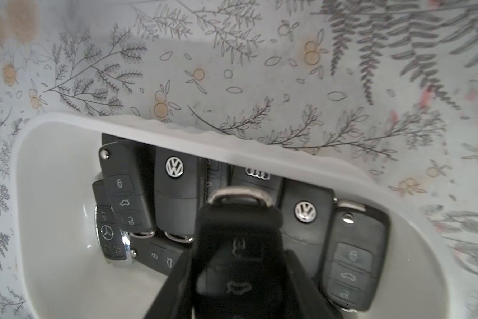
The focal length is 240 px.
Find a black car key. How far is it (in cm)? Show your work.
Location: (356, 245)
Endpoints: (343, 308), (365, 206)
Span in the image = √((365 - 343)² + (308 - 206)²) = 104 px
Actual span ≈ 6.6 cm
Distance = focal length · actual span / span in the image = 240 · 6.6 / 104 = 15.2 cm
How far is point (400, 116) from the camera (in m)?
0.143
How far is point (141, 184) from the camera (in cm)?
16.6
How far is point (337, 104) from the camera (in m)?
0.152
